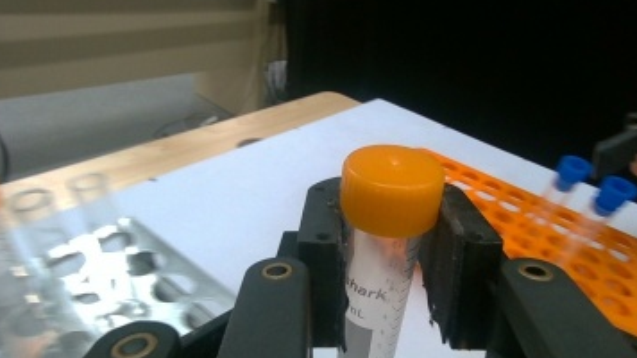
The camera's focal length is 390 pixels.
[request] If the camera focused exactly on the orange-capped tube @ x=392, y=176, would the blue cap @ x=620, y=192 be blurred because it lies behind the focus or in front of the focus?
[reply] Behind the focus.
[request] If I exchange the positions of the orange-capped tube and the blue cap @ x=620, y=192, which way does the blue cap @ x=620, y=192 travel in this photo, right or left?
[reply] Left.
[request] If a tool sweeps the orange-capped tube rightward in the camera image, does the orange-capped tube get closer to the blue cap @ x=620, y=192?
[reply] Yes.
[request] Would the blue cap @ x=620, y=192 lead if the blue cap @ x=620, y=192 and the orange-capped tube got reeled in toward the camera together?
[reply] No.
